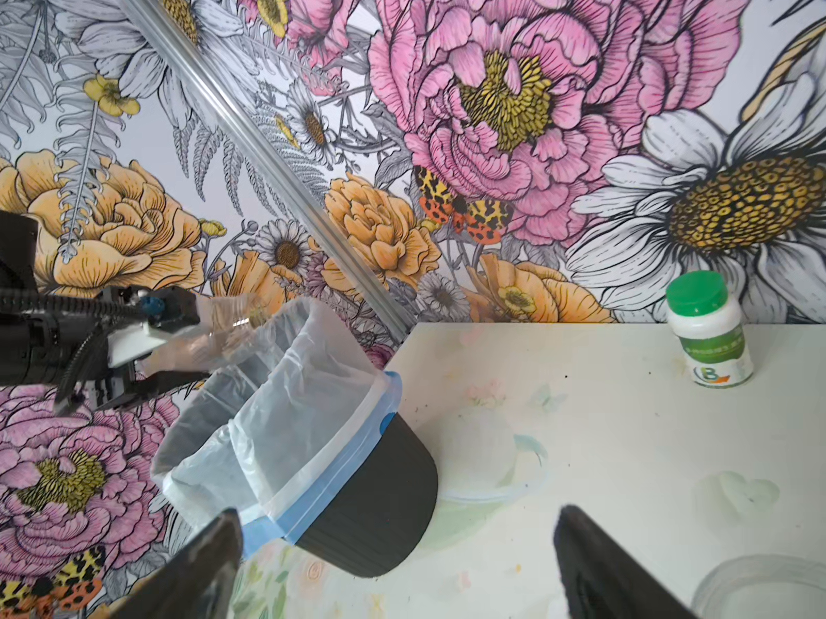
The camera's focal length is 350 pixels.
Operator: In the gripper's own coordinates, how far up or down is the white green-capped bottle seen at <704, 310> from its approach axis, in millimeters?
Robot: In gripper coordinates, the vertical correction needed to align with the white green-capped bottle seen at <704, 310> is 32 mm down.
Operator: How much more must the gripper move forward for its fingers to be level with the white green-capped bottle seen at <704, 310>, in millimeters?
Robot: Along the tool axis, the white green-capped bottle seen at <704, 310> sits beyond the tool tip by 203 mm.
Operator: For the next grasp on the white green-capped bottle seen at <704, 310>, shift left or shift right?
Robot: In the photo, the white green-capped bottle seen at <704, 310> is found to the right of the gripper.
